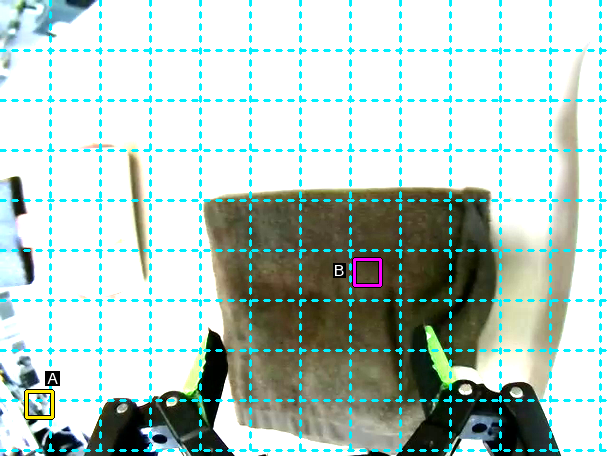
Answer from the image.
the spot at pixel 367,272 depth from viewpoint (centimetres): 17.1
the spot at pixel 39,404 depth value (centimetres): 144.5
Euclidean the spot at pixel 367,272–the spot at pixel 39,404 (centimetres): 227.7
